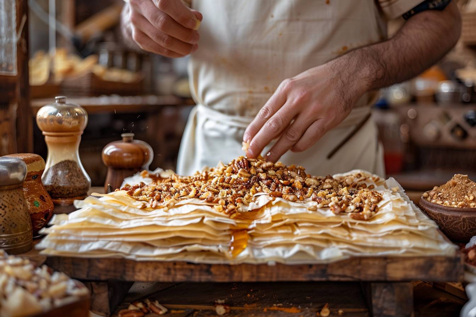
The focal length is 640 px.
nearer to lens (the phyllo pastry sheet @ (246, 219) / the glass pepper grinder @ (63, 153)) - The phyllo pastry sheet.
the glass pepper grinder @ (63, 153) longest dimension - 16 centimetres.
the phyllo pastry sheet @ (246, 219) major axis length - 44 centimetres.
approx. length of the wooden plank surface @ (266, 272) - 44 centimetres.
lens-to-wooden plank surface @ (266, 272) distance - 70 centimetres.
